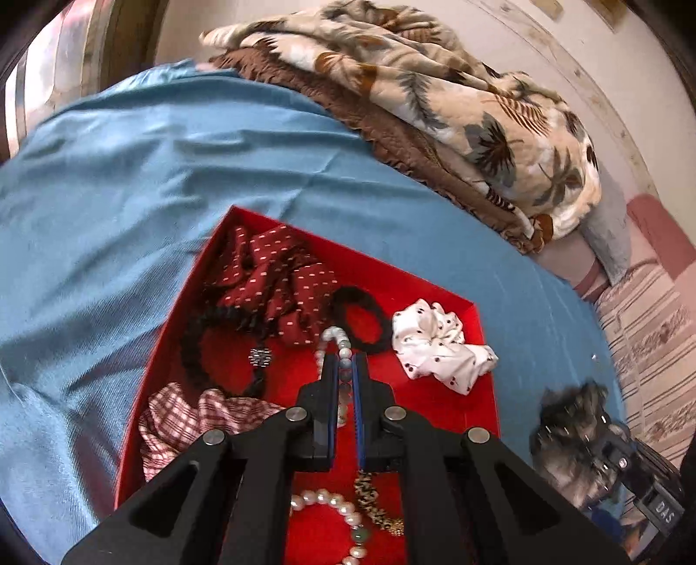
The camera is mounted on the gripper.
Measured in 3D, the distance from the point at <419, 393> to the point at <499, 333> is 17.4 cm.
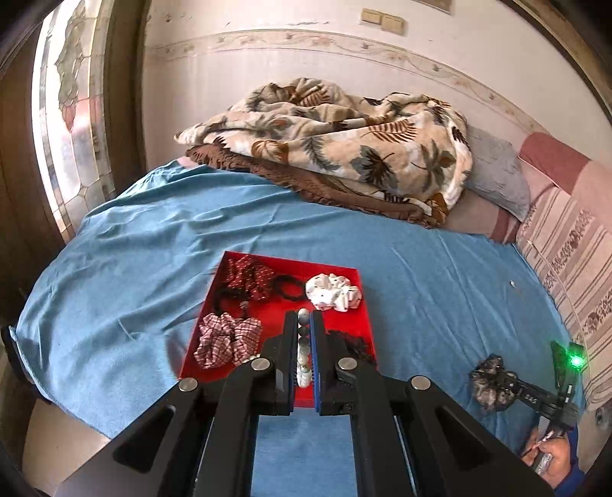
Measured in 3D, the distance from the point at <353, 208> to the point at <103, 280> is 64.5 cm.
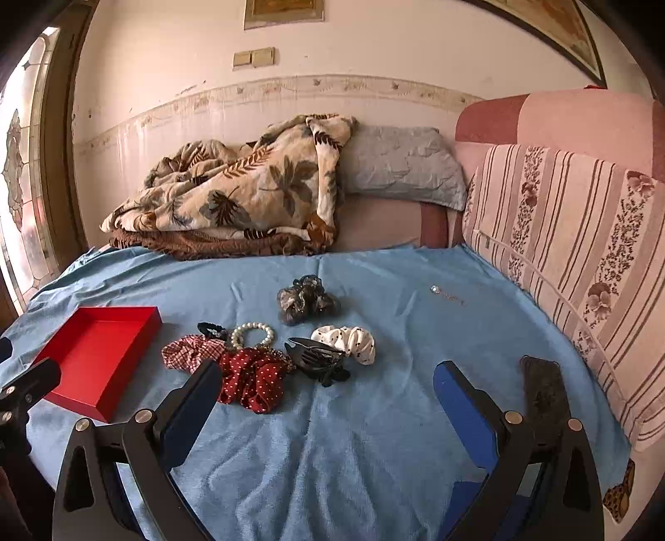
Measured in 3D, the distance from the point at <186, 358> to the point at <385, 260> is 49.3 cm.
